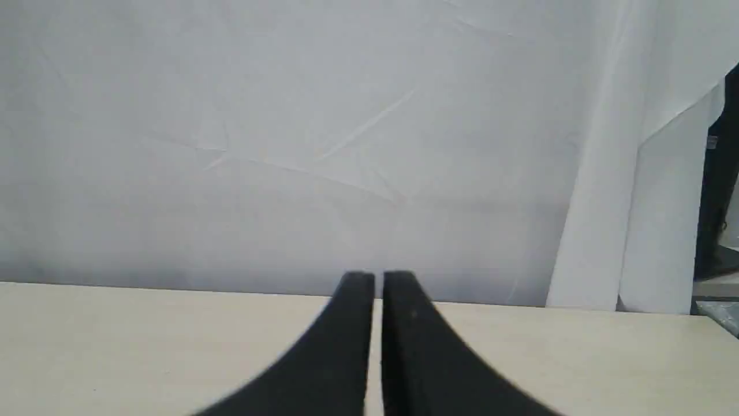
From the viewpoint of this photo, the spot at pixel x=331, y=39 is 602 millimetres away.
The picture puts the white cloth backdrop at x=288, y=144 at a depth of 638 millimetres.
The spot at pixel x=533, y=179 lies at roughly 636 millimetres from the camera.
The estimated distance from the spot at pixel x=372, y=24 to the white cloth backdrop at x=288, y=144 is 173 millimetres.
How much farther the spot at pixel x=30, y=235 is than the spot at pixel x=372, y=24 from the camera: 91 millimetres.
Depth-wise, the spot at pixel x=305, y=290 exceeds the spot at pixel x=711, y=82 by 154 millimetres.
